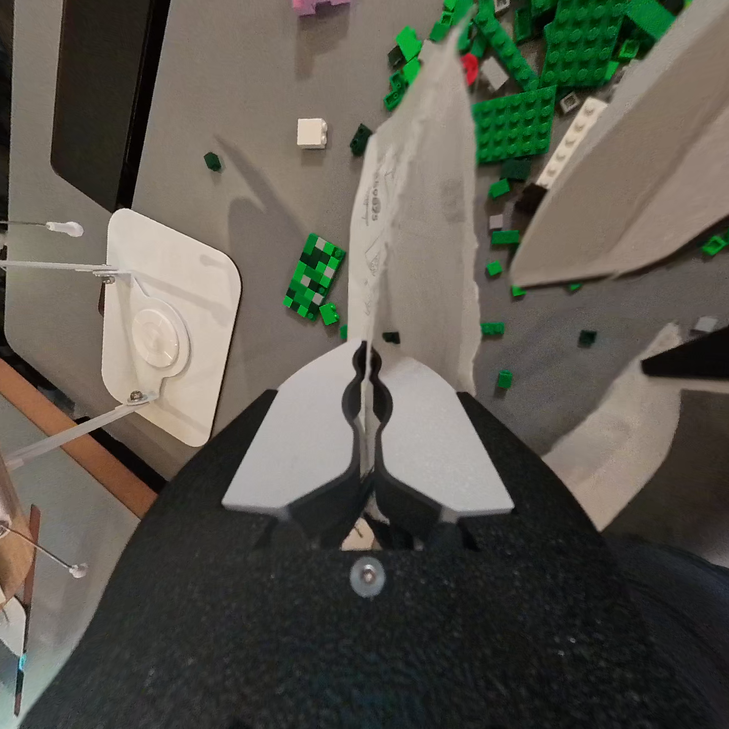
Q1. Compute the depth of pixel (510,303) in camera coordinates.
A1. 21.6 centimeters.

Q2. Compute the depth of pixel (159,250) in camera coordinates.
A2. 30.0 centimeters.

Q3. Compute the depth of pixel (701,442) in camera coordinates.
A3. 19.9 centimeters.

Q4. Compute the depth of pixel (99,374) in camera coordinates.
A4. 38.6 centimeters.

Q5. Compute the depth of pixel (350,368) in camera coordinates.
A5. 10.7 centimeters.

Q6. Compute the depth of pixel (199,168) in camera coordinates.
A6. 26.8 centimeters.

